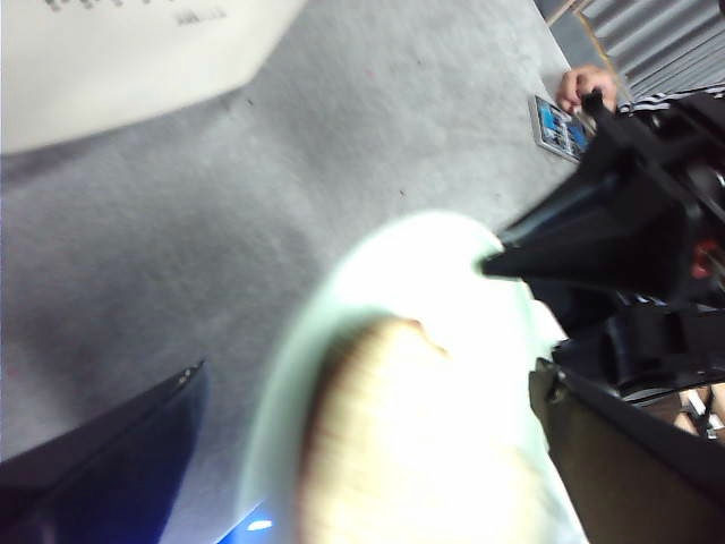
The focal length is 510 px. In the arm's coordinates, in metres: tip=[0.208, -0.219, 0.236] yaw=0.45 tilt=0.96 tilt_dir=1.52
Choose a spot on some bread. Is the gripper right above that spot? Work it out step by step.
Bread: pixel (408, 452)
Spot straight below the gripper: (150, 458)
Offset right in the picture ≈ 0.027 m
Offset up in the picture ≈ -0.015 m
Picture right, in the arm's axes = (cos(yaw), sin(yaw)) = (cos(0.45), sin(0.45)) = (0.900, 0.435)
Picture up, in the arm's axes = (-sin(yaw), cos(yaw)) = (-0.435, 0.900)
Move = offset right * picture right + offset up * picture up = 0.027 * (0.900, 0.435) + (-0.015) * (-0.435, 0.900) = (0.031, -0.002) m
Goal = tip + move = (0.208, -0.219) + (0.031, -0.002) = (0.239, -0.221) m
Length of the move = sqrt(0.031^2 + (-0.002)^2) = 0.031 m
Lined up (within 0.02 m)? 0.031 >= 0.02, so no
